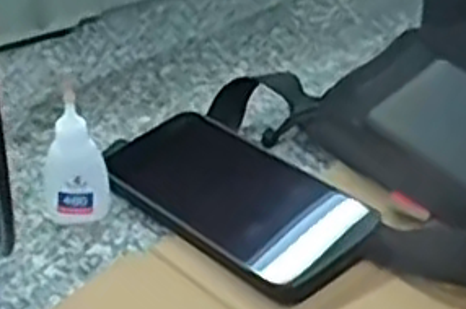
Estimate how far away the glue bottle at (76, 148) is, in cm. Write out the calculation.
Edge pixels: (69, 87), (75, 224)
Actual span: about 7.5 cm
Span in pixels = sqrt((75 - 69)^2 + (224 - 87)^2) = 137 px
Focal length: about 930 px
Distance = focal length * actual span / span in pixels = 930 * 7.5 / 137 = 50.9 cm
